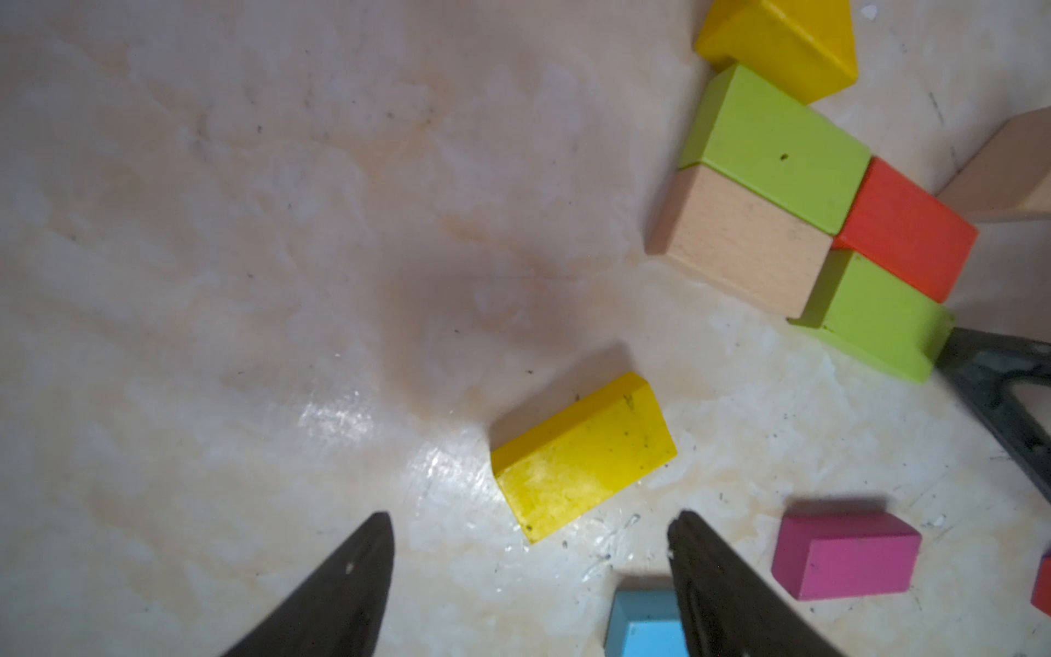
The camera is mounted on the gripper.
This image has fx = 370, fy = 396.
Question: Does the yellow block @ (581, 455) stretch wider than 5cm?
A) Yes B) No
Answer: B

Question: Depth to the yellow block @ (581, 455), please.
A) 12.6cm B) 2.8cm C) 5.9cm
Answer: A

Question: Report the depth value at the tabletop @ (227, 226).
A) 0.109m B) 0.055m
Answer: A

